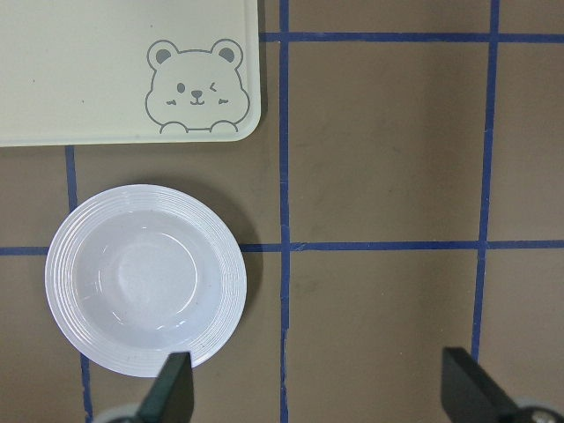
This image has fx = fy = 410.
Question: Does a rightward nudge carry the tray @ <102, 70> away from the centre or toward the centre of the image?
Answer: toward the centre

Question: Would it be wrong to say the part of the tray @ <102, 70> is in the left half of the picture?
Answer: no

